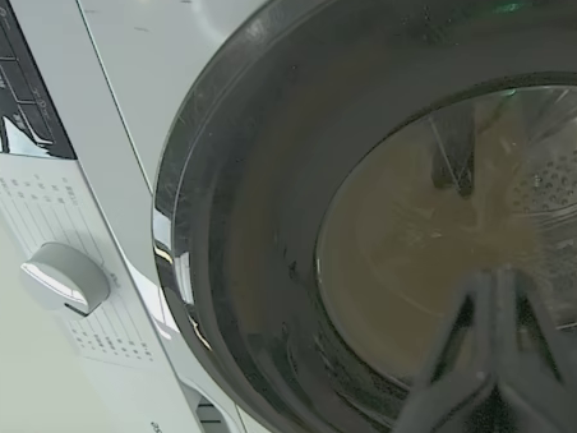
> Okay, point (123, 342) versus point (69, 5): which one's closer to the camera? Format: JSON
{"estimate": "point (69, 5)"}
> Which has the larger depth value, point (132, 265) or point (340, 151)? Format: JSON
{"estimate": "point (132, 265)"}
> Along the viewing direction, how far away is point (332, 152) (cm)? Format: JSON
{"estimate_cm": 35.8}
> How far away does point (91, 171) sit from the point where this was shot (cm)? Format: JSON
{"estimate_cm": 46.7}
> Report the depth value at point (372, 405). Use cm. Format: JSON
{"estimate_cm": 49.8}
> Let me check the distance from point (69, 5) to point (132, 265). Use cm. Format: JSON
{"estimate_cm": 18.5}
